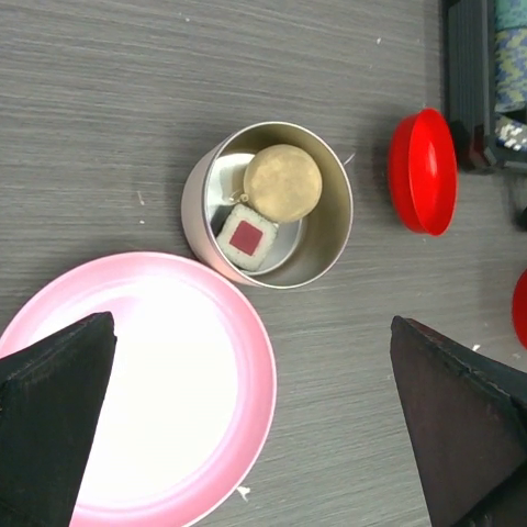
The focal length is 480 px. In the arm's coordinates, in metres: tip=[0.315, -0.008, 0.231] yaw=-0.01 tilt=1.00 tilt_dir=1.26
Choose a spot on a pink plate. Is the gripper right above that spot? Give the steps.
Pink plate: at (189, 401)
Spot straight below the gripper: (133, 307)
Offset right in the image ≈ 0.044 m
Offset up in the image ≈ -0.073 m
Image right, in the arm's axes = (cos(yaw), sin(yaw)) = (cos(-0.01), sin(-0.01)) = (1.000, -0.010)
Image up, in the arm's axes = (-sin(yaw), cos(yaw)) = (0.010, 1.000)
Move = offset right × image right + offset up × image up = 0.044 × (1.000, -0.010) + (-0.073) × (0.010, 1.000) = (0.043, -0.073) m
Target = tip + move = (0.315, -0.008) + (0.043, -0.073) = (0.358, -0.081) m
Length of the move = √(0.043² + (-0.073)²) = 0.085 m
Lined up (within 0.02 m)? 0.085 ≥ 0.02, so no
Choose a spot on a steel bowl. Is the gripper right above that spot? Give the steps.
Steel bowl: at (312, 238)
Spot straight below the gripper: (133, 307)
Offset right in the image ≈ 0.140 m
Offset up in the image ≈ 0.054 m
Image right, in the arm's axes = (cos(yaw), sin(yaw)) = (cos(-0.01), sin(-0.01)) = (1.000, -0.010)
Image up, in the arm's axes = (-sin(yaw), cos(yaw)) = (0.010, 1.000)
Move = offset right × image right + offset up × image up = 0.140 × (1.000, -0.010) + 0.054 × (0.010, 1.000) = (0.141, 0.053) m
Target = tip + move = (0.315, -0.008) + (0.141, 0.053) = (0.456, 0.045) m
Length of the move = √(0.141² + 0.053²) = 0.151 m
Lined up (within 0.02 m)? 0.151 ≥ 0.02, so no
